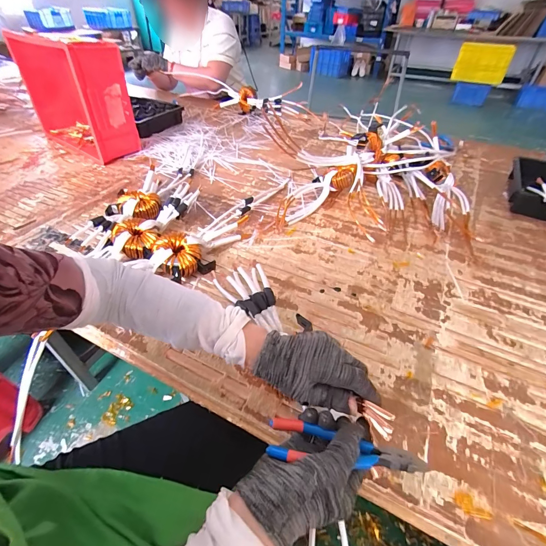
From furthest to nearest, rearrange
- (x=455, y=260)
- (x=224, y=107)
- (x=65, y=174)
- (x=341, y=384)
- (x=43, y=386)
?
(x=224, y=107) → (x=43, y=386) → (x=65, y=174) → (x=455, y=260) → (x=341, y=384)

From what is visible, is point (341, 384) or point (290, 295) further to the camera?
point (290, 295)

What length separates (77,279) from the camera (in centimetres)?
31.3

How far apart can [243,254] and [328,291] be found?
19.2 cm

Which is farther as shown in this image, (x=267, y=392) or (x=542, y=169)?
(x=542, y=169)

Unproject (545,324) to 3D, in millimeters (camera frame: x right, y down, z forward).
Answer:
(466, 87, 519)

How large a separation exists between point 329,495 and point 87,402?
45.67 inches

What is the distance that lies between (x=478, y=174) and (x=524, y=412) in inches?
29.75

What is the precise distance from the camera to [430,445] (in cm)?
37.8

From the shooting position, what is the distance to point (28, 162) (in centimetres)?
88.8

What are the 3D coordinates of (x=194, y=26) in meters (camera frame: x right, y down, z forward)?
(-0.361, -1.129, 1.319)

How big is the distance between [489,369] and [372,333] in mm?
173

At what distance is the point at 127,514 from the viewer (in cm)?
36.7

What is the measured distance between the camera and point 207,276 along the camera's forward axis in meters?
0.57

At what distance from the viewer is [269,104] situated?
118.6 cm

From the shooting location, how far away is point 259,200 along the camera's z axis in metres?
0.77

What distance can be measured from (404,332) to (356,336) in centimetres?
8.1

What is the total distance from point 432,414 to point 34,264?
1.628 feet

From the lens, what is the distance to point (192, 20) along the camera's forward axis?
51.72 inches

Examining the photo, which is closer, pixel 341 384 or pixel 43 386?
pixel 341 384

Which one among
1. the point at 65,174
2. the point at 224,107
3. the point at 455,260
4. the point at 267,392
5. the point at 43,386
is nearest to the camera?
the point at 267,392

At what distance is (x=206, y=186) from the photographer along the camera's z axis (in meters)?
0.81

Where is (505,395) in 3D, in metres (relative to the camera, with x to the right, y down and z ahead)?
(0.327, 0.172, 0.428)
